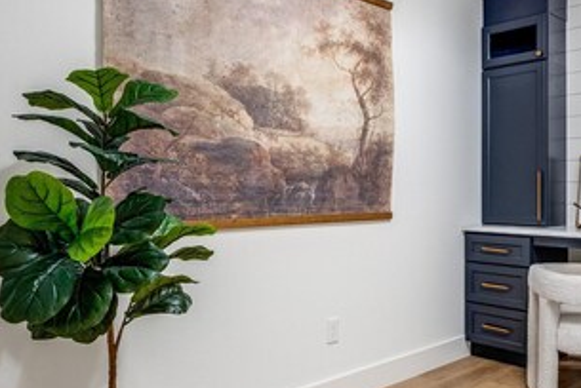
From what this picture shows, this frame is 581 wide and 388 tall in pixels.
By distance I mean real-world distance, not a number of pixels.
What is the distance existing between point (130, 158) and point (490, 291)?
8.41 feet

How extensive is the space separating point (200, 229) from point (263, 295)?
2.63ft

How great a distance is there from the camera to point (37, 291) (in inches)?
55.0

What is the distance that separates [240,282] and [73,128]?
108 centimetres

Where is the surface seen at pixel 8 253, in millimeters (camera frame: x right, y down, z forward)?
(-734, 155, 1503)

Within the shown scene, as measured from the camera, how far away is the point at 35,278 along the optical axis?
1.42 metres

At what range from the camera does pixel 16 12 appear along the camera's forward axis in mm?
1892

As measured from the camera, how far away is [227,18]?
7.72ft

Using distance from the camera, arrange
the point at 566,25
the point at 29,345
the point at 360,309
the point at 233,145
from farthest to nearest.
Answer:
the point at 566,25
the point at 360,309
the point at 233,145
the point at 29,345

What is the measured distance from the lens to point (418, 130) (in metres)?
3.25

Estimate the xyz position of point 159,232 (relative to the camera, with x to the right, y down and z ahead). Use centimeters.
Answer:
(-39, 11, 167)

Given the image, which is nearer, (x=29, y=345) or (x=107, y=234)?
(x=107, y=234)

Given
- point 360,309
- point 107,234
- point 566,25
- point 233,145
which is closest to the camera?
point 107,234

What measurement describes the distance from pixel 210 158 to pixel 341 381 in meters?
1.36

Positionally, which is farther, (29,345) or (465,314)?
(465,314)

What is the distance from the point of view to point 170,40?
2.19 metres

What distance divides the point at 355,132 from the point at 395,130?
347 mm

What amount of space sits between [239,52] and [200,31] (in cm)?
19

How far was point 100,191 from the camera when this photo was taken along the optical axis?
1904 mm

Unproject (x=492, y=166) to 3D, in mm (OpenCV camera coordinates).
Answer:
(1374, -189, 3603)

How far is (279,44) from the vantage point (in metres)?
2.53

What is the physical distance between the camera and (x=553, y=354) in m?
2.66
